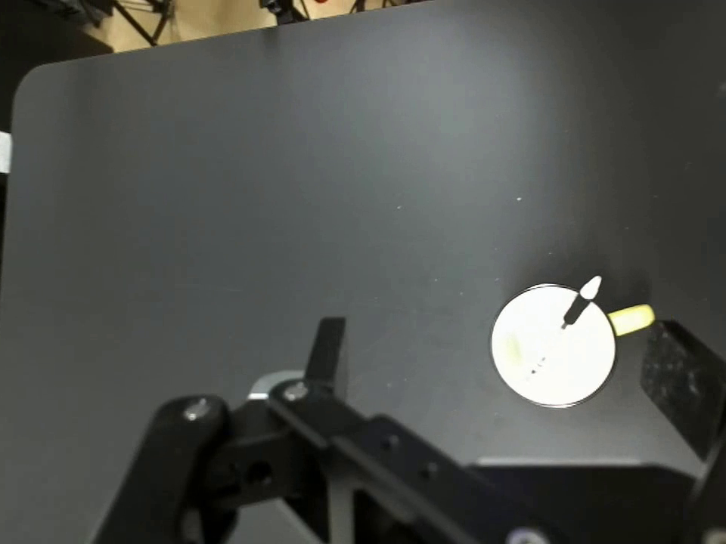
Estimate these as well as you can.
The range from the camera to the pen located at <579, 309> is 0.417 m.
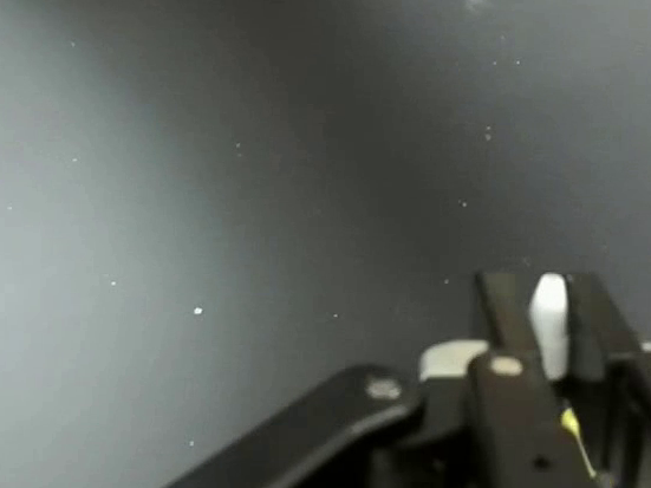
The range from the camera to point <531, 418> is 0.106 m.
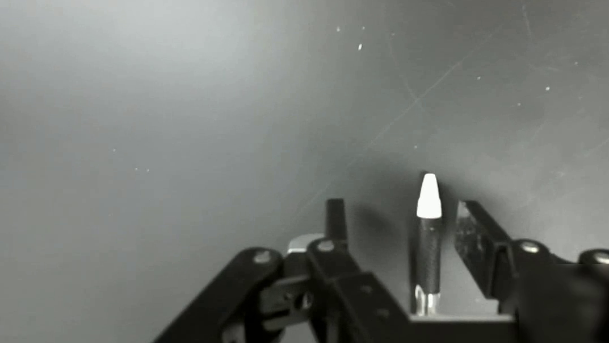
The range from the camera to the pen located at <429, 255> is 0.191 m.
